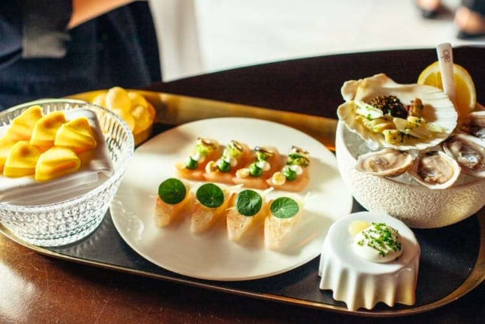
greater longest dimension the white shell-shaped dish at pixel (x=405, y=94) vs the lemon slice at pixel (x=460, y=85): white shell-shaped dish
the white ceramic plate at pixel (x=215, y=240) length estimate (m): 0.254
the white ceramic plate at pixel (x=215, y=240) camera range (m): 0.885
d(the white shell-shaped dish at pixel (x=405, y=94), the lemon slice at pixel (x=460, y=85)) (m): 0.056
